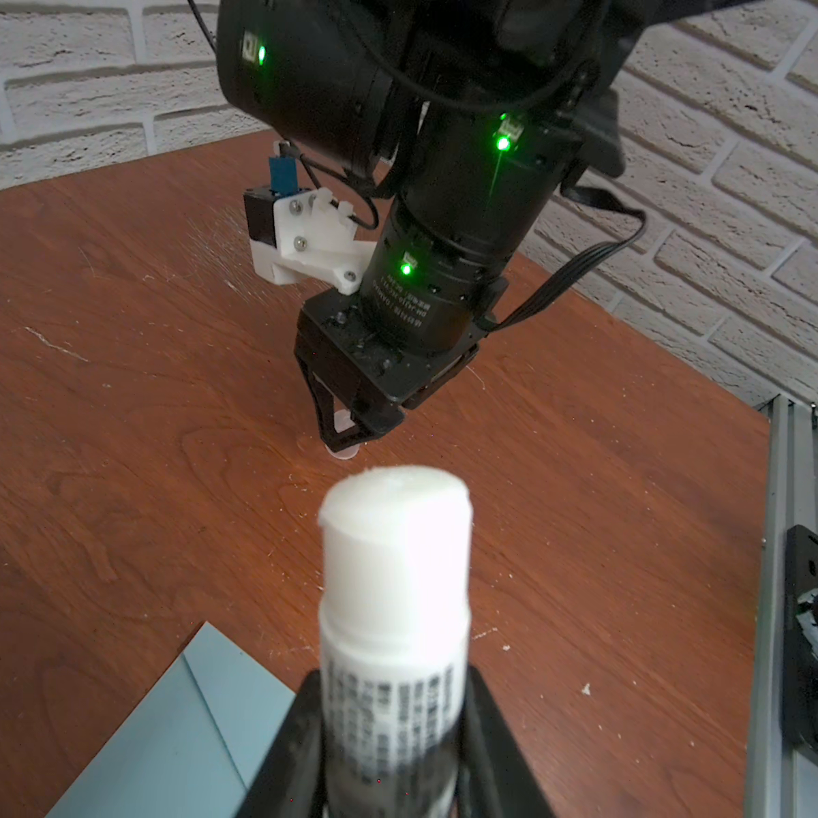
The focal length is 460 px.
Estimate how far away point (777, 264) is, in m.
0.508
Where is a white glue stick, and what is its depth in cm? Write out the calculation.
Pixel: (393, 674)
Opposite edges: (320, 642), (467, 642)
Size in the image = 467 - 320 = 147 px
True size ≈ 2.2 cm
Distance from the camera = focal length * true size / size in the image = 460 * 2.2 / 147 = 6.9 cm
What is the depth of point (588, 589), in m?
0.338
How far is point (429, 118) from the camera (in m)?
0.170
